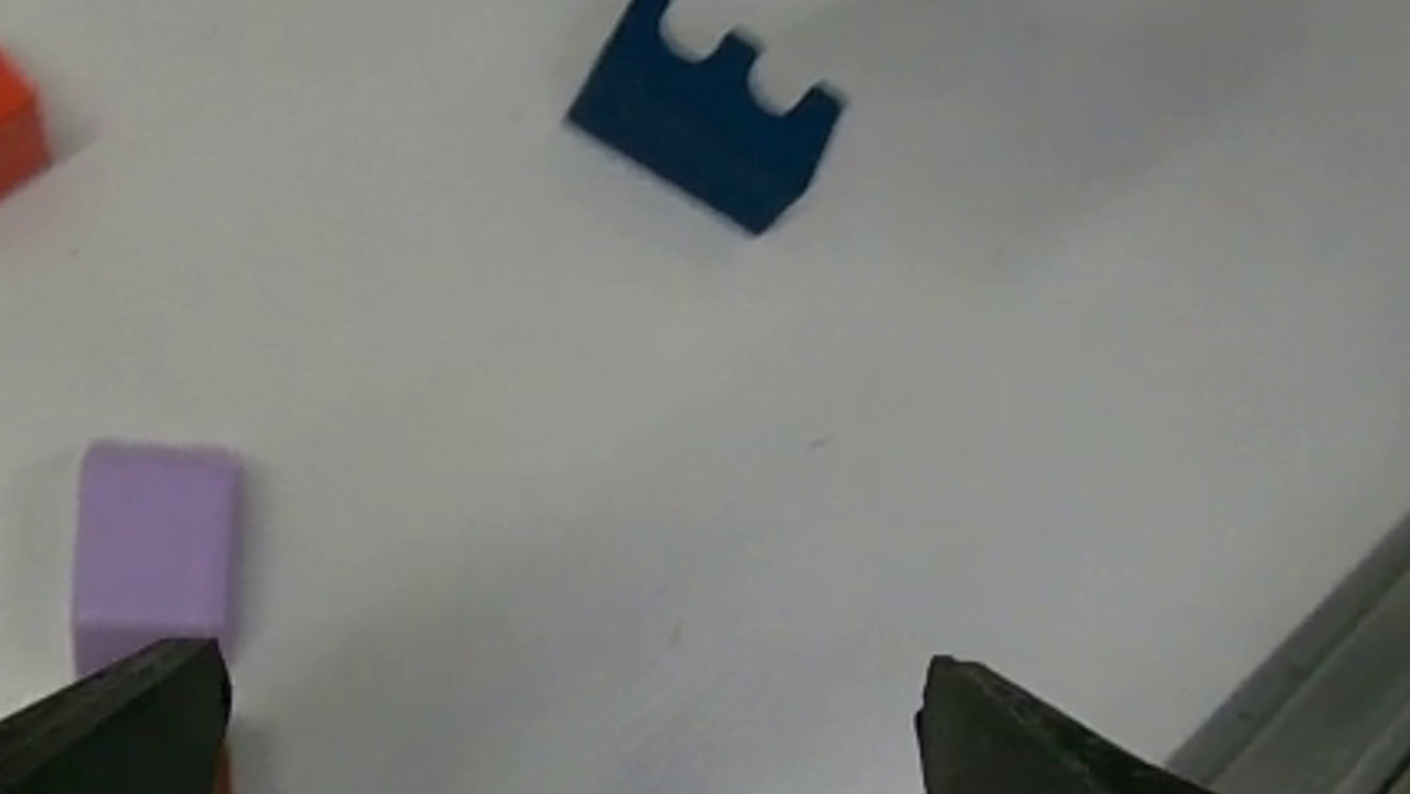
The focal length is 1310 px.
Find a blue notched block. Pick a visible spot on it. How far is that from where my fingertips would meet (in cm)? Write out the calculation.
Where the fingertips would meet: at (562, 683), depth ≈ 14.9 cm
Blue notched block: at (686, 120), depth ≈ 30.9 cm
Forward = object depth - fingertip depth = 30.9 - 14.9 = 16.0 cm
Right of the fingertips ≈ 2.3 cm
Down from the fingertips ≈ -11.6 cm
Straight-line distance = sqrt(forward^2 + right^2 + down^2) = sqrt(16.0^2 + 2.3^2 + (-11.6)^2) = 19.9 cm
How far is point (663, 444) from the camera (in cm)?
32.0
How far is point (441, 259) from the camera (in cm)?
31.1
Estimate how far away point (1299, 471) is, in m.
0.384
